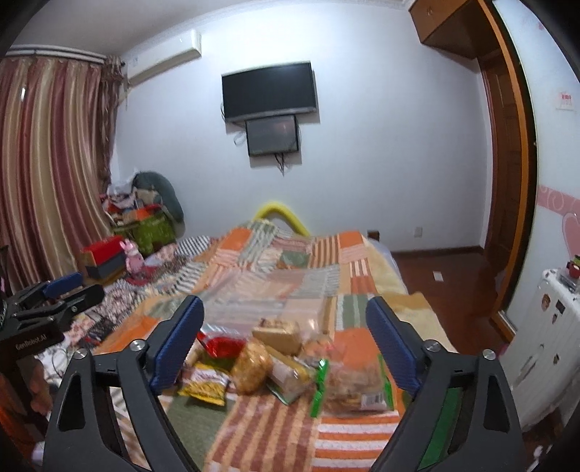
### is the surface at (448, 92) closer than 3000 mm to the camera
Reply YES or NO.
YES.

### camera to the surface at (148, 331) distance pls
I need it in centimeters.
47.0 cm.

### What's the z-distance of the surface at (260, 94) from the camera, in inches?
57.1 in.

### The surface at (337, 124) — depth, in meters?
1.528 m.

